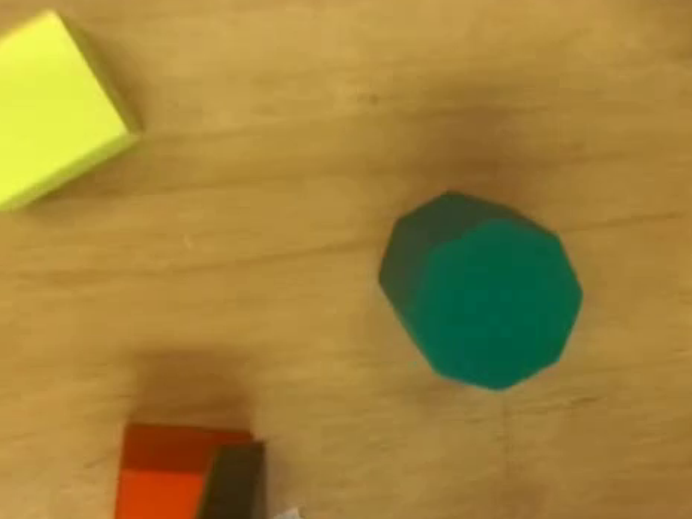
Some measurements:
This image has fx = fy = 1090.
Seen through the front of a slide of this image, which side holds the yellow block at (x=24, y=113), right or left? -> left
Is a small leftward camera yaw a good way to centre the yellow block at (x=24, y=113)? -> yes
